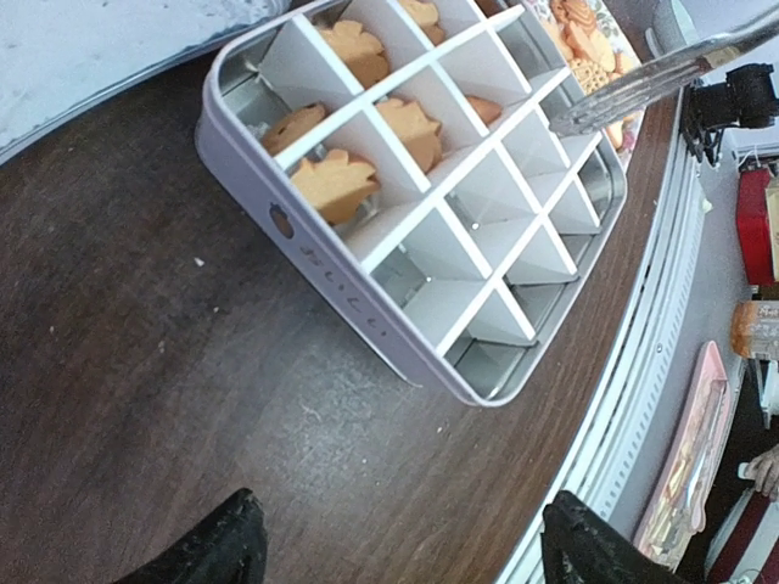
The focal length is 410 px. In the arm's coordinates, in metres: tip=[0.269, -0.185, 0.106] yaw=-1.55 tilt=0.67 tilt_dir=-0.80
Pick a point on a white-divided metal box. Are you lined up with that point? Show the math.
White-divided metal box: at (458, 268)
Going straight down, the gripper lands at: (294, 420)
Gap right in the image ≈ 0.064 m
Gap up in the image ≈ 0.071 m
Image right, in the arm's axes = (cos(yaw), sin(yaw)) = (cos(-1.55), sin(-1.55)) = (0.021, -1.000)
Image up, in the arm's axes = (-sin(yaw), cos(yaw)) = (1.000, 0.021)
Move = gap right * image right + gap up * image up = 0.064 * (0.021, -1.000) + 0.071 * (1.000, 0.021) = (0.072, -0.063) m
New position = tip + move = (0.269, -0.185) + (0.072, -0.063) = (0.341, -0.248) m
Length of the move = sqrt(0.072^2 + (-0.063)^2) = 0.096 m
Lined up (within 0.02 m)? 0.096 >= 0.02, so no
